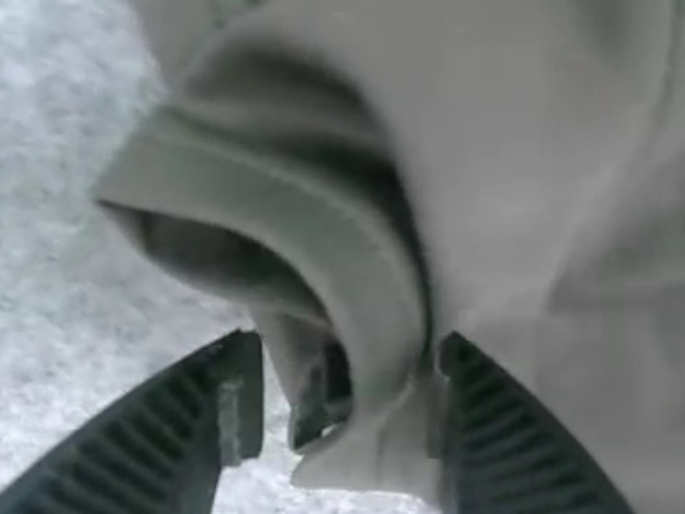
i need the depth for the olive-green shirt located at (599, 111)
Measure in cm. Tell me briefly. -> 13.4 cm, roughly.
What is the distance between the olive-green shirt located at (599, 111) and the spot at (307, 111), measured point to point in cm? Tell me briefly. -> approx 4.7 cm
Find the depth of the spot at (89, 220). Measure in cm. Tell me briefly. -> Roughly 15.2 cm from the viewpoint.
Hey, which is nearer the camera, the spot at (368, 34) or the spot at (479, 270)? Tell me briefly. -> Should be the spot at (368, 34).
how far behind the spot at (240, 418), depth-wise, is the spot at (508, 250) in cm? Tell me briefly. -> 2.4 cm farther.
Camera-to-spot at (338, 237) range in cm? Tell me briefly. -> About 13.2 cm.
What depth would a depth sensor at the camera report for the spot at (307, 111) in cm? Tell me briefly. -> Close to 13.2 cm.
